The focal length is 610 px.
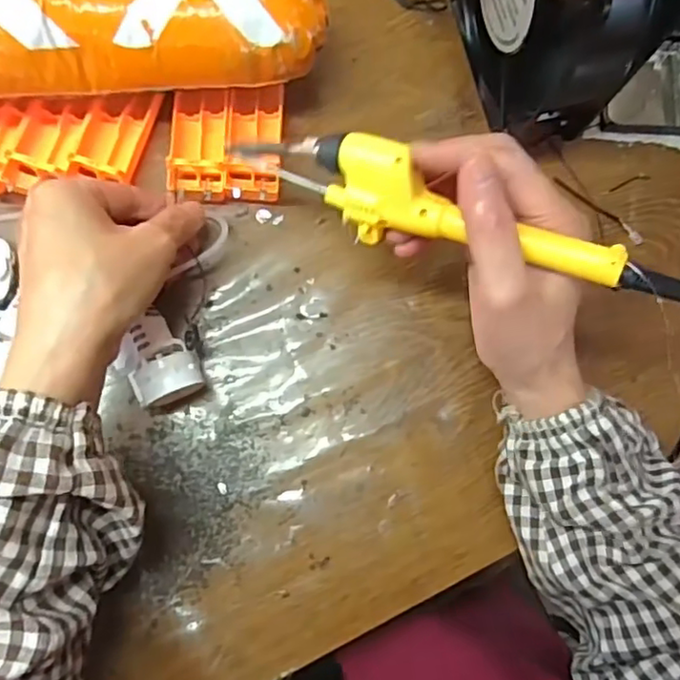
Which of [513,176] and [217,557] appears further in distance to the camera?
[217,557]

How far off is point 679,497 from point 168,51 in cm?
36.0

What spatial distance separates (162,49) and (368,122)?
0.452 ft

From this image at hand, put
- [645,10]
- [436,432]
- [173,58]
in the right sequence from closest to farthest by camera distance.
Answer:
[645,10], [173,58], [436,432]

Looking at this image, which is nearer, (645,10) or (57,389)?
(57,389)

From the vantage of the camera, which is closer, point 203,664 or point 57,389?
point 57,389

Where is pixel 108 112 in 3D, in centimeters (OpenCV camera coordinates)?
(-14.0, -13.8, 39.2)

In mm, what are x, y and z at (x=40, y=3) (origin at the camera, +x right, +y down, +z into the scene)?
(-148, -166, 325)

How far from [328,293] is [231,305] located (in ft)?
0.201

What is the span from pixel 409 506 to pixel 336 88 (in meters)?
0.278

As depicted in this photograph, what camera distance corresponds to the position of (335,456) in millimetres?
376

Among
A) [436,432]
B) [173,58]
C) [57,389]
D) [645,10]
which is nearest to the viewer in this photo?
[57,389]

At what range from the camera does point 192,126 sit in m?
0.396

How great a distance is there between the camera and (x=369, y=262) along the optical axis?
1.307ft

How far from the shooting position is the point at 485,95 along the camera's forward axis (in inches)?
16.43

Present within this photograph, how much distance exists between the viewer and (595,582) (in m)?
0.317

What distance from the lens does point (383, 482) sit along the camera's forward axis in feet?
1.223

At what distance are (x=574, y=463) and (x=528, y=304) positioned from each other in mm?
97

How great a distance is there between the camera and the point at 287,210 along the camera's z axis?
400 millimetres

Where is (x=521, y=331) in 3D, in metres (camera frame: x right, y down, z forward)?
(0.085, -0.003, 0.284)

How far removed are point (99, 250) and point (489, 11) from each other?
268 mm

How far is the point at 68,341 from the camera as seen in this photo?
0.882ft

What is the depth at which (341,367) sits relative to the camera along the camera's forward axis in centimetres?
38.7
